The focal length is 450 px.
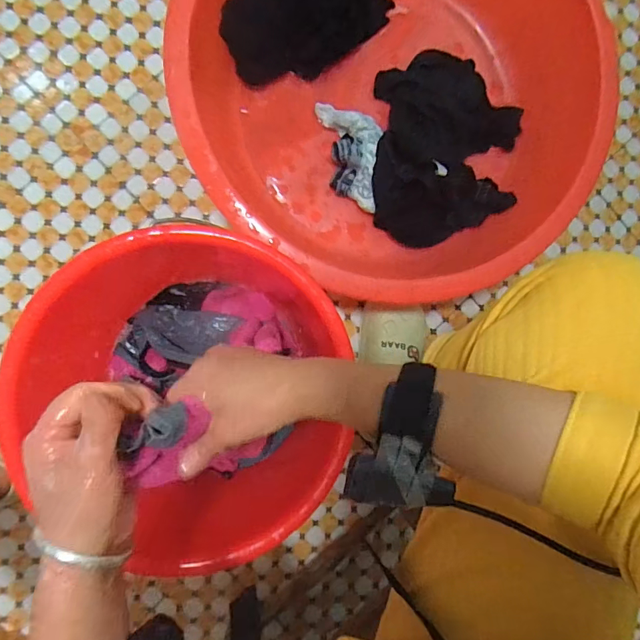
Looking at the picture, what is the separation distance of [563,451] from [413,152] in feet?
1.715

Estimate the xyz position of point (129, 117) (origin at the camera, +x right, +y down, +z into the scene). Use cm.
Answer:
(-29.5, -31.2, 69.3)

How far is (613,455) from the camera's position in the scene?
252mm

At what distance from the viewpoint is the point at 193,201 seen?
70.0 cm

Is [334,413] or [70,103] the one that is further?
[70,103]

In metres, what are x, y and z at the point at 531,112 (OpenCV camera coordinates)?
(0.337, -0.331, 0.716)

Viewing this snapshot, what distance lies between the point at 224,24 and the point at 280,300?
0.400m

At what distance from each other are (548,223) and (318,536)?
0.585 meters

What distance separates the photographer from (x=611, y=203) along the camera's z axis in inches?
30.29

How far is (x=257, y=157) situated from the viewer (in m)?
0.699

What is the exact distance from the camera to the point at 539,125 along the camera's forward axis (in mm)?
704

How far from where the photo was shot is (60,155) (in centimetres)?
67.4

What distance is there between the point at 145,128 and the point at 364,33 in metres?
0.381

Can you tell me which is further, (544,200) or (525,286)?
(544,200)

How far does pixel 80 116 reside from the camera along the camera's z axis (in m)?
0.679

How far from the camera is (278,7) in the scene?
651 millimetres

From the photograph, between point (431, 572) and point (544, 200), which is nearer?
point (431, 572)

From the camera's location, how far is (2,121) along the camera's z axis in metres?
0.672

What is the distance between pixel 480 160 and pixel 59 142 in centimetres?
68.1

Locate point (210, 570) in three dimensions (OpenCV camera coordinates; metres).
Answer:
(-0.104, 0.238, 0.426)

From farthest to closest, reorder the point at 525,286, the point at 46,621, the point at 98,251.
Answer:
the point at 98,251, the point at 525,286, the point at 46,621

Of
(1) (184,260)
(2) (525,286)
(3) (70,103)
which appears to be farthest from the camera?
(3) (70,103)

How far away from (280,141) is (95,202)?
11.87 inches
